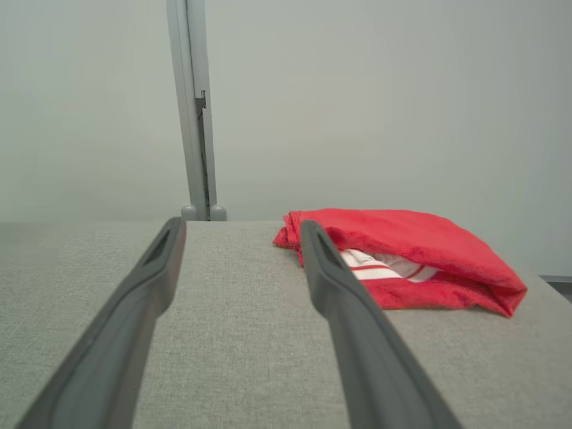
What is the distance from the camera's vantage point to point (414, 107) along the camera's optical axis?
59.9 centimetres

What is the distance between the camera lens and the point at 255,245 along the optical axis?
13.56 inches

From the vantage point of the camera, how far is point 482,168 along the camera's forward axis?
669 millimetres

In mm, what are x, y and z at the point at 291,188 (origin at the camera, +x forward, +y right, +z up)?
(668, 10, 60)

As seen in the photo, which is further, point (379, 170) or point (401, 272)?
point (379, 170)

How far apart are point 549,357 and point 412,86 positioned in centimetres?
49.2

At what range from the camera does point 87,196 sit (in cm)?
63.5

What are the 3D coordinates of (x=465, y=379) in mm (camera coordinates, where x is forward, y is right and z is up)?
(216, 124, -115)

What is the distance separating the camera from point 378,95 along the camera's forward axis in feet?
1.912

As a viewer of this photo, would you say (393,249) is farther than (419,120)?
No

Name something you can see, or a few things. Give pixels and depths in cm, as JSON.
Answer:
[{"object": "grey upright post", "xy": [192, 119], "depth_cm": 58.0}]

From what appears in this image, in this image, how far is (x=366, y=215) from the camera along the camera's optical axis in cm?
35.8

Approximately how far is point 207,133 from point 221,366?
496mm

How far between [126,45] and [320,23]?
357mm

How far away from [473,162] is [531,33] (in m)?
0.243

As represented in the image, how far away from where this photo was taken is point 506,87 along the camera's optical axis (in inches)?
23.18

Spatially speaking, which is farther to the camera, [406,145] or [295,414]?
[406,145]

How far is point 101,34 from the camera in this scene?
0.485 m
